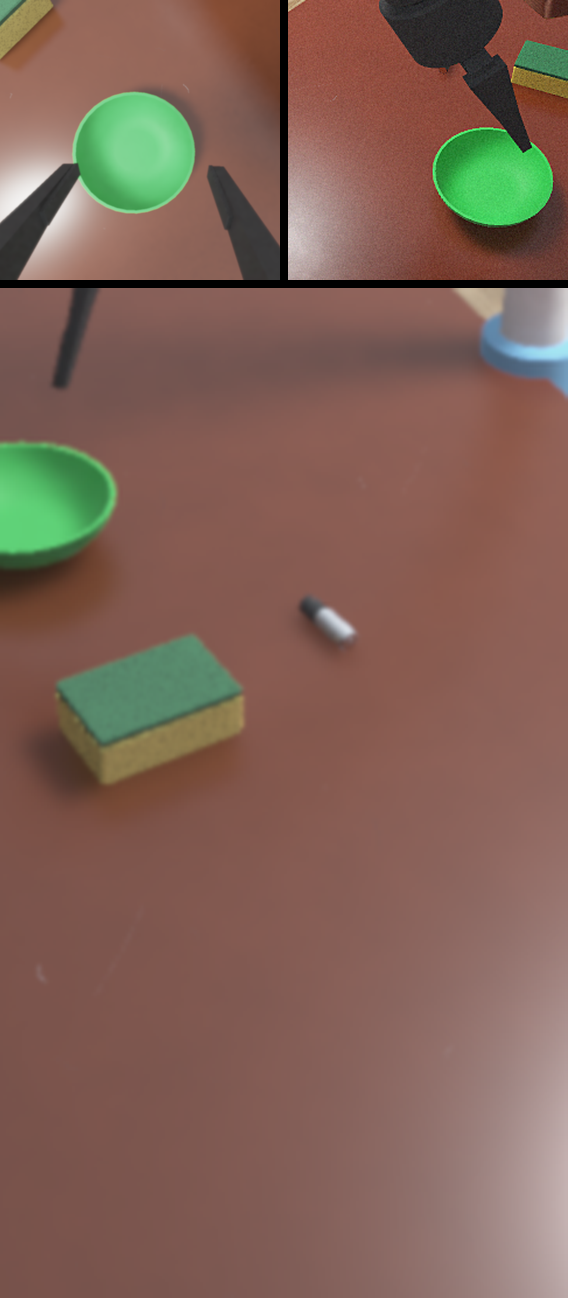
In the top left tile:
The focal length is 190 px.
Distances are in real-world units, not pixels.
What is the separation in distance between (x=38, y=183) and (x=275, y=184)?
32.4cm

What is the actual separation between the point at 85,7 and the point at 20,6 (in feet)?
0.24

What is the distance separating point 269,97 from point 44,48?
0.31m

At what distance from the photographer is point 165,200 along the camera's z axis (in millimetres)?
213

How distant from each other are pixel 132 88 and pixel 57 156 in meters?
0.13

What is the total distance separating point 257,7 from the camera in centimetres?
24.5

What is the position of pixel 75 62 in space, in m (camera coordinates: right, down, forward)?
(-0.081, -0.099, 0.245)

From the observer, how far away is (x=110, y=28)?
0.24 m

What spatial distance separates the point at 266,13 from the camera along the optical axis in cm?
24.6

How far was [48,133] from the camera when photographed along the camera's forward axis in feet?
0.81

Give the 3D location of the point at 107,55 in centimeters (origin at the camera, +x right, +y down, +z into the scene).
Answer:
(-4.1, -11.0, 24.5)

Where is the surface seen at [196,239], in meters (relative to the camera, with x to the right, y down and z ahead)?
(0.080, 0.139, 0.250)

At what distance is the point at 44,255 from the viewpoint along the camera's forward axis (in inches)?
9.80

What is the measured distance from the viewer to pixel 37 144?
0.809ft

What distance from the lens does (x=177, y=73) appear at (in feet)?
0.81

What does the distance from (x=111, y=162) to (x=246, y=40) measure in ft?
0.82

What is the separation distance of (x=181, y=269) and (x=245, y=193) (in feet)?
0.46

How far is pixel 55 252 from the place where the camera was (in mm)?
249
